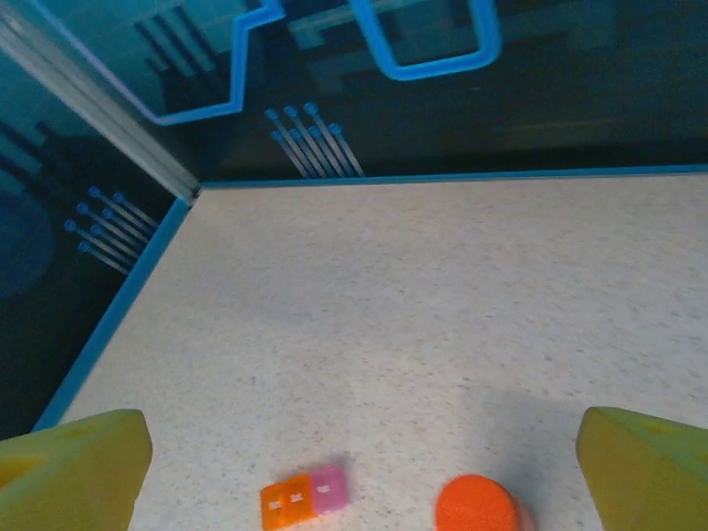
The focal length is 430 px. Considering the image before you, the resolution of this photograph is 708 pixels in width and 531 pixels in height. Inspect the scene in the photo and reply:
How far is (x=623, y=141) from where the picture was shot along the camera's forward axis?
45.9 centimetres

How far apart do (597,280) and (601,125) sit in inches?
6.60

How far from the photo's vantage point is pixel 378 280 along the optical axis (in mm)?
539

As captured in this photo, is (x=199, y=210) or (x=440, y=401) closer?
(x=440, y=401)

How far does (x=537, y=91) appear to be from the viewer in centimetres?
44.5

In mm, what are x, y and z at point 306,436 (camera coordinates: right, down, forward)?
(-53, 182, 472)

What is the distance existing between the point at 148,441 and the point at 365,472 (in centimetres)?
37.1

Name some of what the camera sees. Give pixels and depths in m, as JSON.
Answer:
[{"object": "box", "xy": [303, 498], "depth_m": 0.413}]

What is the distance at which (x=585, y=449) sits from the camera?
0.297ft

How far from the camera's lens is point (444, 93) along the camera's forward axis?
19.25 inches

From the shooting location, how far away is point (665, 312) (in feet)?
1.239

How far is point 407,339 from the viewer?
0.480m

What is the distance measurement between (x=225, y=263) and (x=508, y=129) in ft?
1.512

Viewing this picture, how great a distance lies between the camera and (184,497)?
50.1 cm

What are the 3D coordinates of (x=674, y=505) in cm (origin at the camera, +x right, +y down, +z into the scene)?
(5.0, 3.7, 6.7)

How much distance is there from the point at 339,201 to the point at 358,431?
1.112 feet

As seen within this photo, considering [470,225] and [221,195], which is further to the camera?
[221,195]

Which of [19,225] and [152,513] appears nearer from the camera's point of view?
[152,513]
